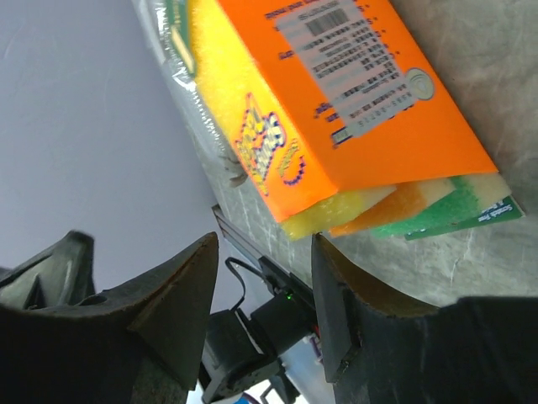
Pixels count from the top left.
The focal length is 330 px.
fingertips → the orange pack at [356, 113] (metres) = 0.07
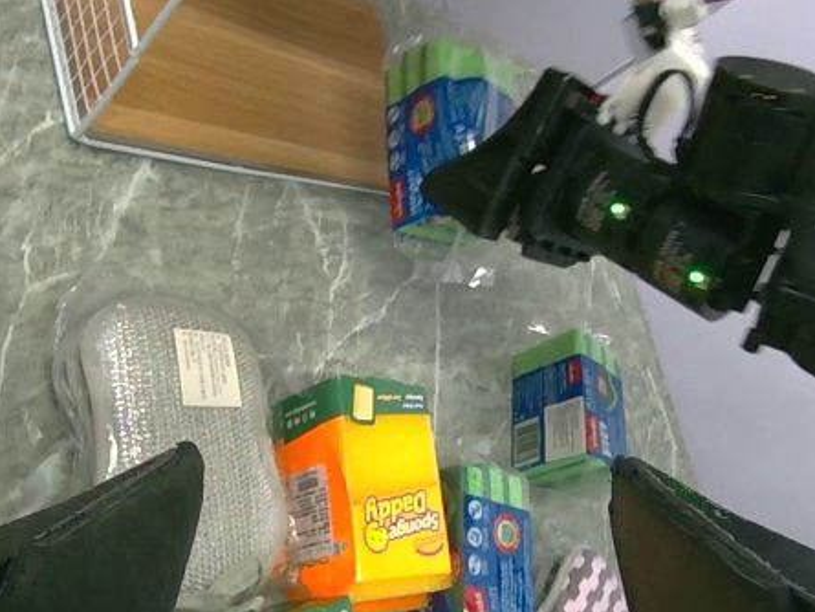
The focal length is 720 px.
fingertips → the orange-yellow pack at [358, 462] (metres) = 0.25
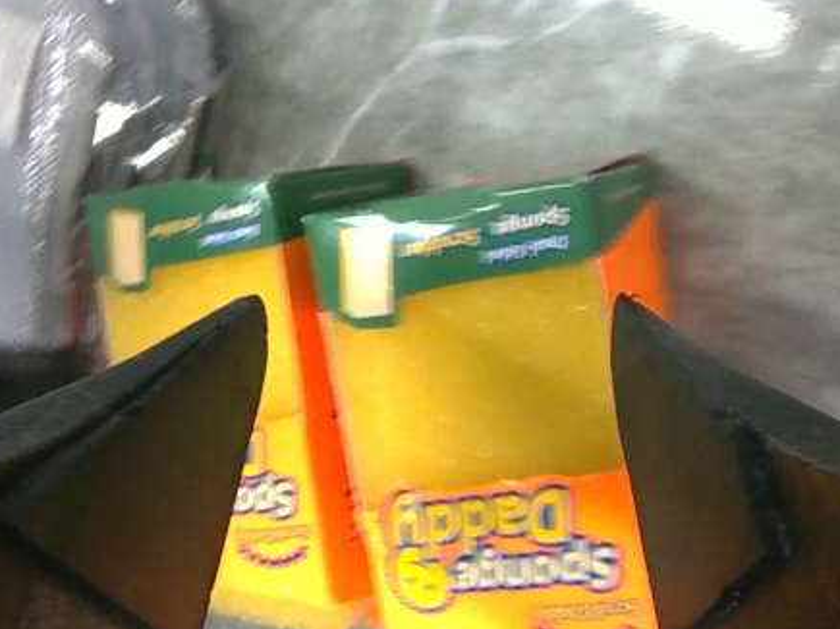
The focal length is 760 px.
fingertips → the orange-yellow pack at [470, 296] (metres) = 0.02
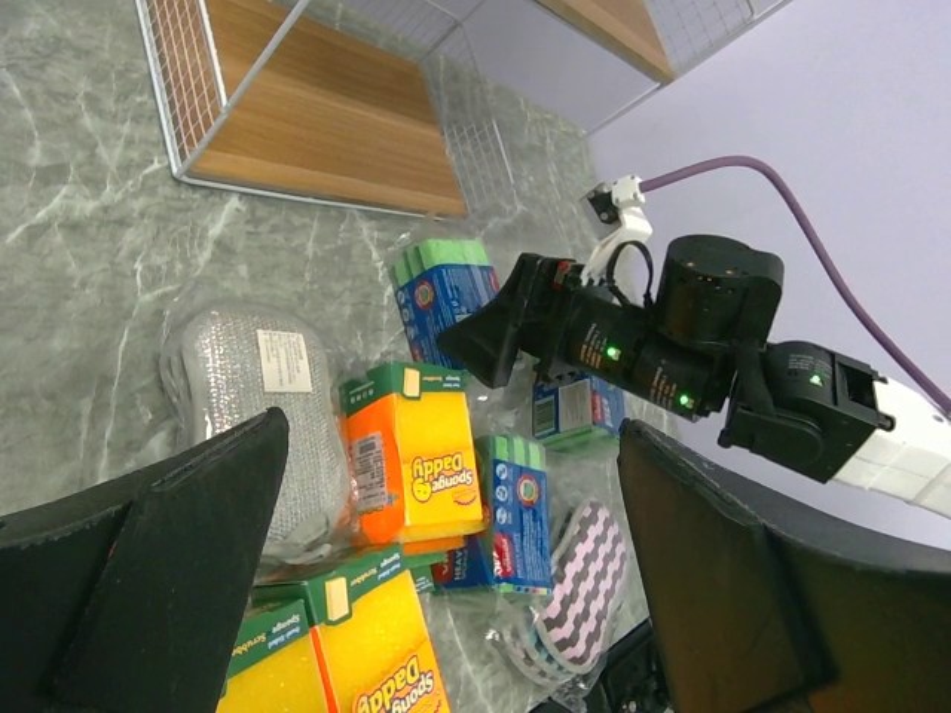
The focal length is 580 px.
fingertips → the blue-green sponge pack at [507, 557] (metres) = 0.29
